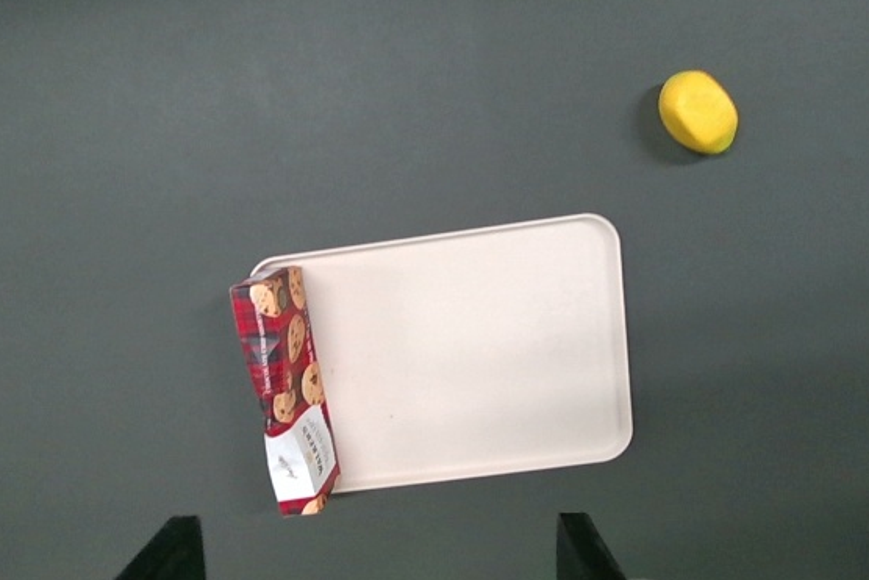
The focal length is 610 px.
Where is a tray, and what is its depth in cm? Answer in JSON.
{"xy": [472, 346], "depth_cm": 62.7}
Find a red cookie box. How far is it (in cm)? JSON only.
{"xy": [268, 299], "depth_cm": 54.2}
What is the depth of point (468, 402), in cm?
64.2
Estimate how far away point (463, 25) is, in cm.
55.9
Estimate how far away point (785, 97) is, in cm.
56.4
